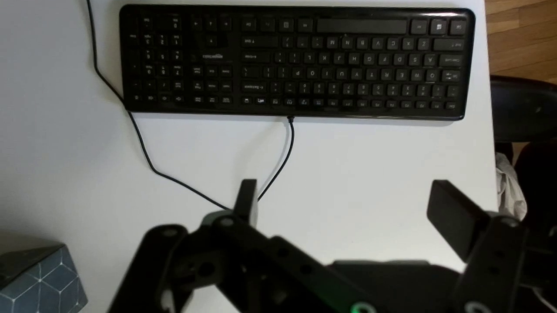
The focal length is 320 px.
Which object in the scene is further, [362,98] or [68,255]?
[68,255]

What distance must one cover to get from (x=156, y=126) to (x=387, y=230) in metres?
0.374

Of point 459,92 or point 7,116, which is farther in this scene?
point 7,116

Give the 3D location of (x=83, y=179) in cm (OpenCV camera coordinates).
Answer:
(-30.3, 3.4, 49.1)

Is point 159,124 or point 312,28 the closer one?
point 312,28

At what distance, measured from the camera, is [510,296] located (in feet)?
0.238

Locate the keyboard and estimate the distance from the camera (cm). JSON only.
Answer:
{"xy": [260, 63], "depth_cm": 41.6}

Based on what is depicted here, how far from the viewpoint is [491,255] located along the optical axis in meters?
0.090

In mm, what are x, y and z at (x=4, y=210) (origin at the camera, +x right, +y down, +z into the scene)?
(-444, 85, 513)

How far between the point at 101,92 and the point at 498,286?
1.652 ft

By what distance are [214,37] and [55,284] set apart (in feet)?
1.423

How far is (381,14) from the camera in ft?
1.298

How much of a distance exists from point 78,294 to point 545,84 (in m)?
0.810

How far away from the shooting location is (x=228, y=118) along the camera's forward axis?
0.454 meters

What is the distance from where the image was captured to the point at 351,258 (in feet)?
1.627

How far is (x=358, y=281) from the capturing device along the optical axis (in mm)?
88

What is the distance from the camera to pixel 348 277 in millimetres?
88

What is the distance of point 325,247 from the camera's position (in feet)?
1.621
